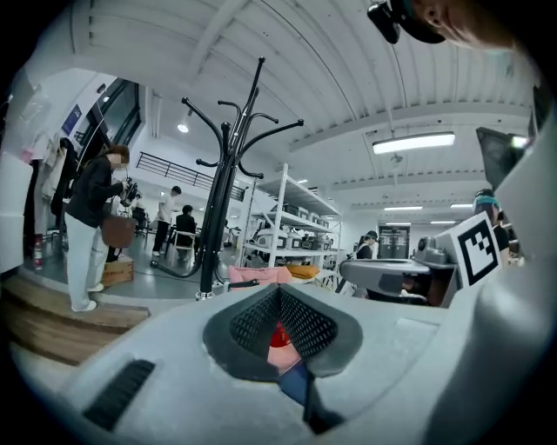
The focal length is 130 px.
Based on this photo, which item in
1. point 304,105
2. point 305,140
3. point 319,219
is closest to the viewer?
point 304,105

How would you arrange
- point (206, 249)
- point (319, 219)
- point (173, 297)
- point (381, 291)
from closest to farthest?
point (381, 291) → point (206, 249) → point (173, 297) → point (319, 219)

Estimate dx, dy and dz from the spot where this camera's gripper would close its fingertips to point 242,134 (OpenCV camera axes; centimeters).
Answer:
(-12.4, -31.9, 25.4)

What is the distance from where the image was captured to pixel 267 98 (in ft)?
4.54

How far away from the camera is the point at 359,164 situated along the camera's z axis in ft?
8.14

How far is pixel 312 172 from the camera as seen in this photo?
125.74 inches

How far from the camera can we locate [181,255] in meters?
2.54

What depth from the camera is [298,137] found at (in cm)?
208.5

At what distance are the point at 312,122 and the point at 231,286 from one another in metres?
2.25

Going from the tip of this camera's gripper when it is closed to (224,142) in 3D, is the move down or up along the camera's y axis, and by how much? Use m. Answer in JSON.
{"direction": "up", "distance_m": 0.232}

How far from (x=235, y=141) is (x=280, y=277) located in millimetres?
1233

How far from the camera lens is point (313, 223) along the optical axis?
1.86 meters

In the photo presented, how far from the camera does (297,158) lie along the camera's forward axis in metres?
2.70

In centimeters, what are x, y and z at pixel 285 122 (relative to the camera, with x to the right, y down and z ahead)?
(10.4, -150.5, 177.4)

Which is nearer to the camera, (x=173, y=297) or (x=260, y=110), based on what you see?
(x=173, y=297)

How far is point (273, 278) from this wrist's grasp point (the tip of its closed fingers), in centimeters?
121.1

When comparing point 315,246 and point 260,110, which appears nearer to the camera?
point 260,110

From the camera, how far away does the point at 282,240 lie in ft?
5.20

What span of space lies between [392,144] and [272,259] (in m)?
2.14

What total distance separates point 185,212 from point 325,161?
3.12 metres

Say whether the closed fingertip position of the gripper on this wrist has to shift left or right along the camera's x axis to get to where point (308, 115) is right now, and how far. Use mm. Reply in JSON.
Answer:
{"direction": "right", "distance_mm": 415}

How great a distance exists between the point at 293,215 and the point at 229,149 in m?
1.24

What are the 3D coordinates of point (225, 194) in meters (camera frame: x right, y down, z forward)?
(-0.144, -0.066, 0.338)

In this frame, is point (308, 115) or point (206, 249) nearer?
point (206, 249)

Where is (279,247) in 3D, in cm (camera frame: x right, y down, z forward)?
(0.7, 34.7, 156.5)

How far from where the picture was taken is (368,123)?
1331 millimetres

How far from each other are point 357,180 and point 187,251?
451.4 cm
